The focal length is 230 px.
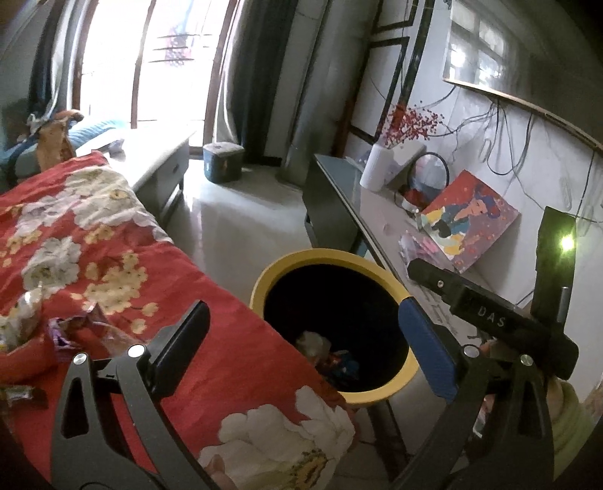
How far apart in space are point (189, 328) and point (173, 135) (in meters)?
1.411

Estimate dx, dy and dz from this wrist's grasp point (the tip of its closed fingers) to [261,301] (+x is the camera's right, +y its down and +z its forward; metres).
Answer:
(-0.053, 0.047, 0.166)

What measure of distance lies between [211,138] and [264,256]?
1.441m

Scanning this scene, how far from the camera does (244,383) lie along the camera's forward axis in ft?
0.483

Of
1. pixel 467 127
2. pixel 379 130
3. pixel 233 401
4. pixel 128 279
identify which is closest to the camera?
pixel 233 401

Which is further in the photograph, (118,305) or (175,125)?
(175,125)

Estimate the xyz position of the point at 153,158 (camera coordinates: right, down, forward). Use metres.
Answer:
(-0.636, -0.351, 0.803)

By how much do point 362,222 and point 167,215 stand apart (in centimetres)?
100.6

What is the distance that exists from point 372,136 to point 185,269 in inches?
57.12

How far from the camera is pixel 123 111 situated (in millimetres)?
1480

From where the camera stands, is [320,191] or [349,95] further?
[349,95]

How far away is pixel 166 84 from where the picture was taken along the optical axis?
1.520 meters

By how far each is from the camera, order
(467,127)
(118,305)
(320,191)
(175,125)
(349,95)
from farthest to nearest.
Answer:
(175,125)
(349,95)
(320,191)
(467,127)
(118,305)

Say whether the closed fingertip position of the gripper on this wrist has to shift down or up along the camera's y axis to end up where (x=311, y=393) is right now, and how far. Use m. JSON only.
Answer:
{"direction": "down", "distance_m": 0.091}

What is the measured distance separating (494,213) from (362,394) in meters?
0.697

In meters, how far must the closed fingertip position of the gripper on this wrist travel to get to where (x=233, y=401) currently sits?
0.095

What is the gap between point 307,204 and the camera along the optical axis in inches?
48.98

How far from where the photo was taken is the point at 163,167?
34.07 inches

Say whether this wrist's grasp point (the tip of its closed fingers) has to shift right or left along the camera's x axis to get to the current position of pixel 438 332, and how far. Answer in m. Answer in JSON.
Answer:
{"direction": "right", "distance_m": 0.055}

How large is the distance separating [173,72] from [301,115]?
1327 millimetres

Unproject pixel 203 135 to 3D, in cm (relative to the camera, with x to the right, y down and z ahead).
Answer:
(-92.1, -98.4, 188.2)

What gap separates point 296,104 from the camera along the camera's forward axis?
1.528 metres

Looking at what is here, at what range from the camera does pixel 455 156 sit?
29.13 inches

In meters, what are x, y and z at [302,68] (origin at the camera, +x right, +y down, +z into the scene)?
(0.003, -1.366, 1.483)

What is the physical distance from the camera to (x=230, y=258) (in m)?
1.067

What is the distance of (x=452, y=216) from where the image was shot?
2.251ft

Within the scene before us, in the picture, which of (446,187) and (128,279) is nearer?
(128,279)
